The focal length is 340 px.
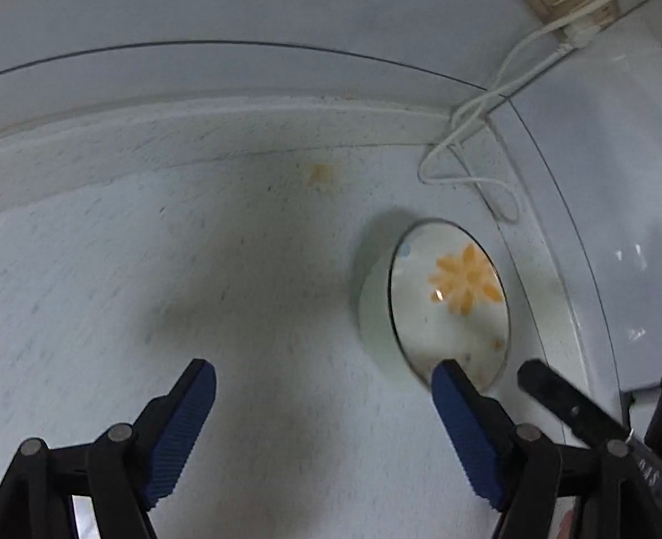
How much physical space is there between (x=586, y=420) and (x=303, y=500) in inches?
7.21

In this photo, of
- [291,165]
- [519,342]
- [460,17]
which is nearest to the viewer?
[460,17]

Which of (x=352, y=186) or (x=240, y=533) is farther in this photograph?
(x=352, y=186)

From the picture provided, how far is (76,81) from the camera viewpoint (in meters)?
0.097

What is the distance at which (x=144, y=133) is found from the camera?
149 millimetres

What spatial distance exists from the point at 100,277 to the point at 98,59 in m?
0.114

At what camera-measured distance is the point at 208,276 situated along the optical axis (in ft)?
0.630

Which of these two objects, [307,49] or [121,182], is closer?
[307,49]

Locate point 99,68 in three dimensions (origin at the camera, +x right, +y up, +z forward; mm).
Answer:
(-95, 83, 100)

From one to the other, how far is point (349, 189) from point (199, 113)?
0.466 ft

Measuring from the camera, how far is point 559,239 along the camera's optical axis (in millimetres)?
325

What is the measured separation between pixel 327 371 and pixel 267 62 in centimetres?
18.2

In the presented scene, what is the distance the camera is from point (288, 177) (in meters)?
0.243

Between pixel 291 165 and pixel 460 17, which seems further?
pixel 291 165

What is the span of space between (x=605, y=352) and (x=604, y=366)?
19mm

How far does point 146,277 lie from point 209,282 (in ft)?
0.123

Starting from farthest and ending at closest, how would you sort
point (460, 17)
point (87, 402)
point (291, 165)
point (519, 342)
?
point (519, 342), point (291, 165), point (460, 17), point (87, 402)

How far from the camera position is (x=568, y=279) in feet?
1.067

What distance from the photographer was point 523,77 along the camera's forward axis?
0.258 metres

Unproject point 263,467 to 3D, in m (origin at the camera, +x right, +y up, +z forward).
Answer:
(-0.038, -0.111, 0.168)

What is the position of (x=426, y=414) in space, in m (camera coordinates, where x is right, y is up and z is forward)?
(0.072, -0.109, 0.237)

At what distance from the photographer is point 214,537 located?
0.138m

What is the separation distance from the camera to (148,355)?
16.1 centimetres
